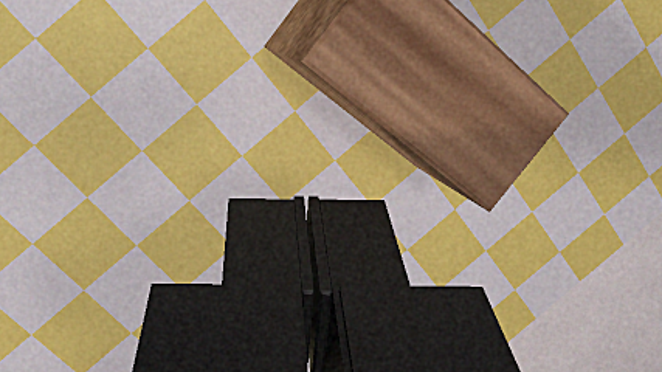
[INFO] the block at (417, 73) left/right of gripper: right
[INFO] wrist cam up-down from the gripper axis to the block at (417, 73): up: 2.3 cm
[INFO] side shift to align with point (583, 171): right: 10.7 cm
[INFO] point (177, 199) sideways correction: left: 3.5 cm
